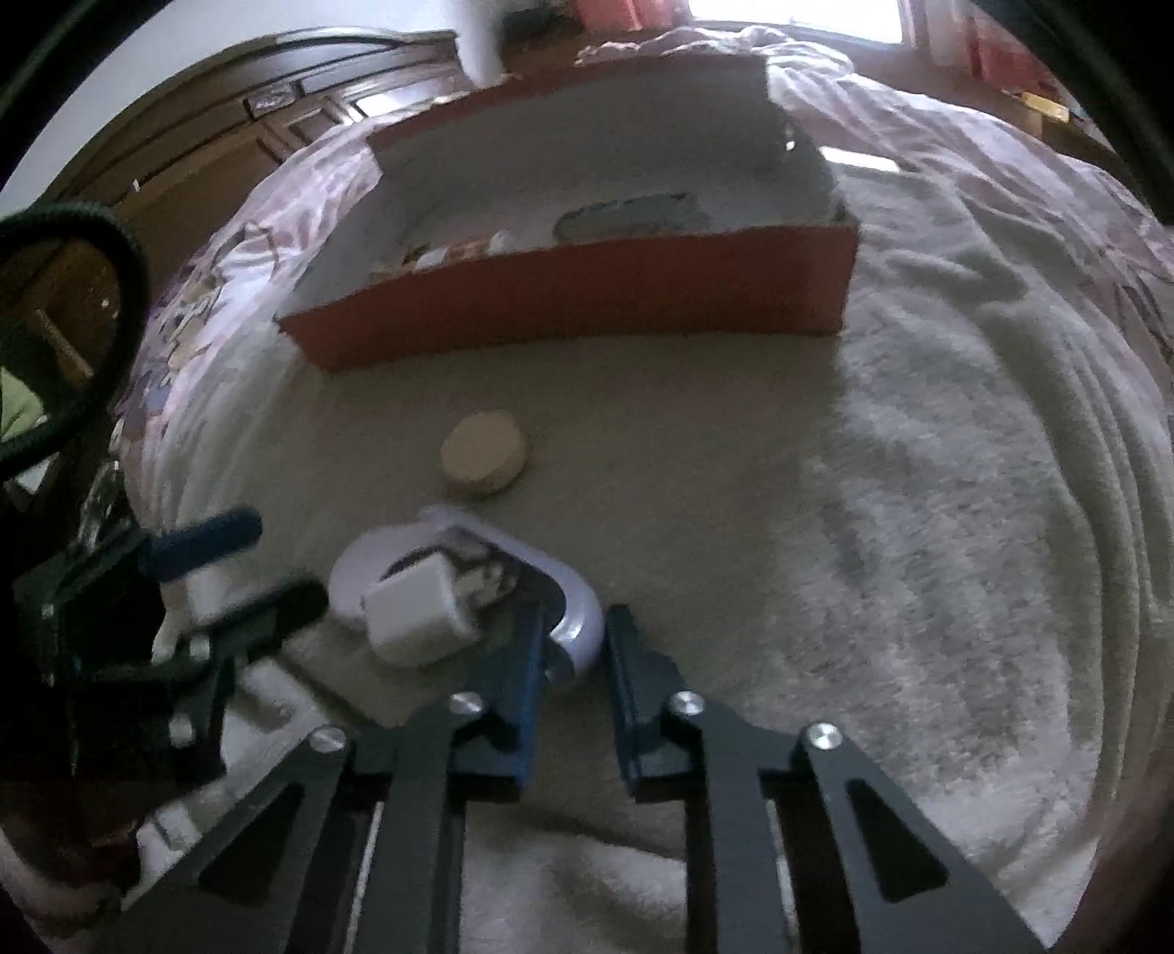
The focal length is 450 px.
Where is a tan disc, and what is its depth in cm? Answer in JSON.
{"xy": [483, 455], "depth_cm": 15.4}
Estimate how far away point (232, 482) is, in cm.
21.5
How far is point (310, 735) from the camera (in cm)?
6.4
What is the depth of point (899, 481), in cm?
11.9
